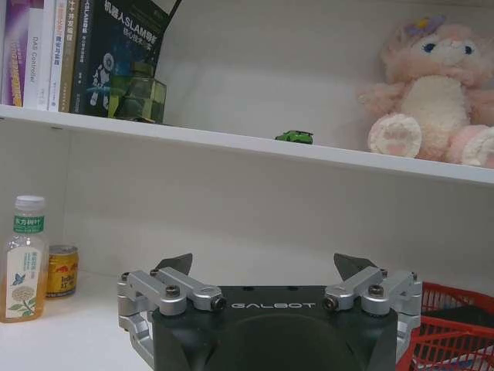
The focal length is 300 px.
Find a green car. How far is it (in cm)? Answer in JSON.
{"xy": [294, 135], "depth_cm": 45.2}
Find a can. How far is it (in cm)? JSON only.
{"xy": [64, 256], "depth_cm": 57.3}
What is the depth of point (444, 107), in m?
0.472
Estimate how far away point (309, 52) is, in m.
0.620
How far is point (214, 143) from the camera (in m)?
0.420
